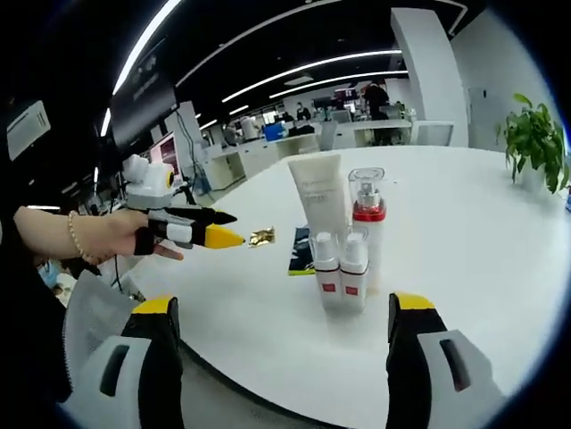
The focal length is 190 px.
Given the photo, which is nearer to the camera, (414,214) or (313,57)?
(414,214)

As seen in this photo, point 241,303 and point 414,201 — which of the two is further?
point 414,201

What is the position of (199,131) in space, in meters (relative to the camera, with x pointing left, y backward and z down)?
(2.233, -4.368, -2.224)

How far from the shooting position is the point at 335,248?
18.9 cm

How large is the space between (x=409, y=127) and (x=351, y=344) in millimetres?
2548

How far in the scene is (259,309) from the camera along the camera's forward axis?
26.6cm

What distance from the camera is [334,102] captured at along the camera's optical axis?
4.443 m

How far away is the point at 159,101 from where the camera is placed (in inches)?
20.33

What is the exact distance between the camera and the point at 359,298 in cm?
19.5

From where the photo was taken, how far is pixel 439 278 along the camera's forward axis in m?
0.201

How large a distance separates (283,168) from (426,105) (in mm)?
2372

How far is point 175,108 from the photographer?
0.524 m

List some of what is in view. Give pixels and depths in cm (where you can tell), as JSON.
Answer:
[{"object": "tall white tube", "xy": [318, 198], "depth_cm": 21.5}, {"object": "gold packet", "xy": [261, 237], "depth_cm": 45.5}, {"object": "red band", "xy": [368, 214]}]

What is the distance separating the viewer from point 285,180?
801 millimetres

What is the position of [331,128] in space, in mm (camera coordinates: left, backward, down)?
(-586, -2062, -1045)

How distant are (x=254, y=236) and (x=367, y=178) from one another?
13.45 inches

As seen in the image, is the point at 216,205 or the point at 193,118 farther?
the point at 193,118

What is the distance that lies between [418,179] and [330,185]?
0.489 metres
